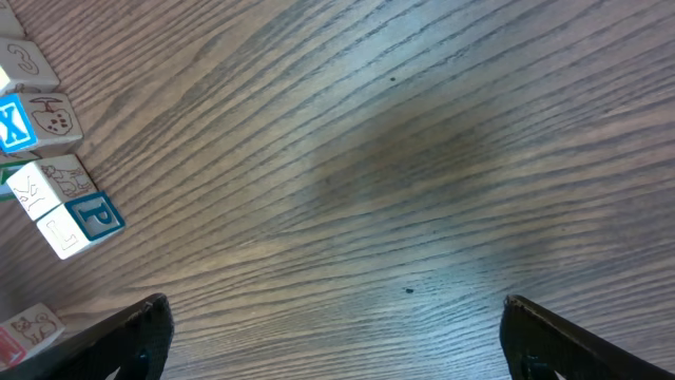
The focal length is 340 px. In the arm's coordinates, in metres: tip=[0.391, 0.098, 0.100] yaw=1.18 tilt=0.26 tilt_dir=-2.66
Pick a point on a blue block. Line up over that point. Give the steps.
Blue block: pixel (92, 210)
Spot straight below the gripper: (372, 201)
Offset right in the picture ≈ -0.181 m
Offset up in the picture ≈ -0.014 m
Picture right, in the arm's axes = (cos(yaw), sin(yaw)) = (cos(1.18), sin(1.18)) = (0.381, 0.925)
Picture up, in the arm's axes = (-sin(yaw), cos(yaw)) = (-0.925, 0.381)
Move = offset right × picture right + offset up × picture up = -0.181 × (0.381, 0.925) + (-0.014) × (-0.925, 0.381) = (-0.056, -0.173) m
Target = tip + move = (0.391, 0.098) + (-0.056, -0.173) = (0.335, -0.075) m
Distance to move = √((-0.056)² + (-0.173)²) = 0.182 m
Lined up before moving (within 0.02 m)? 0.182 ≥ 0.02, so no
